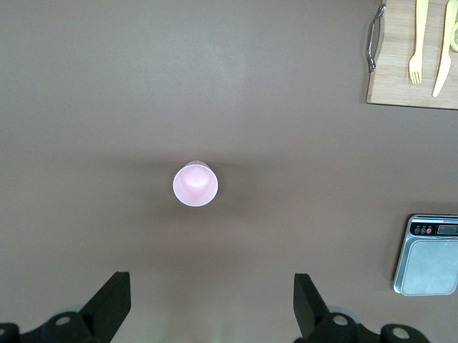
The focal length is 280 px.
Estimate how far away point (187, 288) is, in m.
0.62
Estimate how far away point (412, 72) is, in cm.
54.1
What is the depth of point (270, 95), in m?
0.54
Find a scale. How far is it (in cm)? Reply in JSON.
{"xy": [429, 258], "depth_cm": 63.3}
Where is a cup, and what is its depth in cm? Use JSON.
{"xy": [195, 183], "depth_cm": 55.0}
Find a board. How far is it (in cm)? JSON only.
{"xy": [401, 86], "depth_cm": 55.0}
